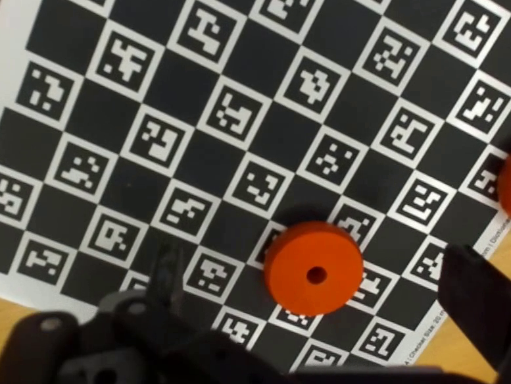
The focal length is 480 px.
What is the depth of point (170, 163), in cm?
17.0
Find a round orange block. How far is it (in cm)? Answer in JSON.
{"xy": [315, 261], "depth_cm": 17.6}
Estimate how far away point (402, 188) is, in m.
0.181
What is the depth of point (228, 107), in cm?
16.5
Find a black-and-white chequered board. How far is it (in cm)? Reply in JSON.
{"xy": [227, 96], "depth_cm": 16.4}
